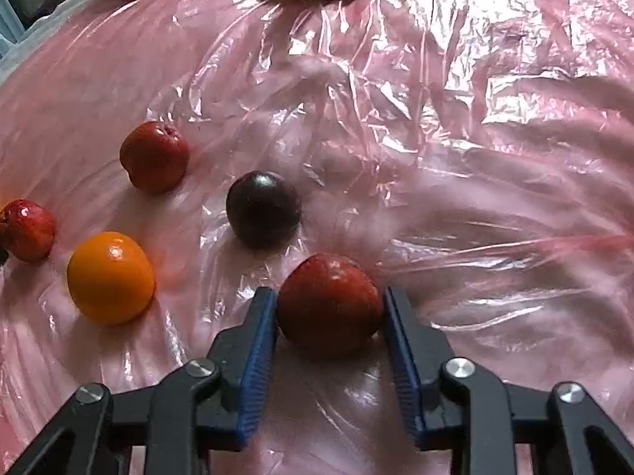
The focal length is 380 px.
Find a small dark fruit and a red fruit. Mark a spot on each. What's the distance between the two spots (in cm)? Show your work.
Small dark fruit: pixel (263, 204), depth ~ 13.4 cm
Red fruit: pixel (331, 306), depth ~ 10.2 cm
Offset in the image plane ~ 3.7 cm
Depth offset = 13.4 - 10.2 = 3.2 cm
Total distance = sqrt(offset in the image plane**2 + depth offset**2) = sqrt(3.7**2 + 3.2**2) = 4.9 cm
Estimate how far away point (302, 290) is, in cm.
10.7
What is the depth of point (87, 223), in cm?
16.4
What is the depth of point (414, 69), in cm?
17.5
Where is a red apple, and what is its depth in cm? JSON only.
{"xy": [24, 228], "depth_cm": 14.8}
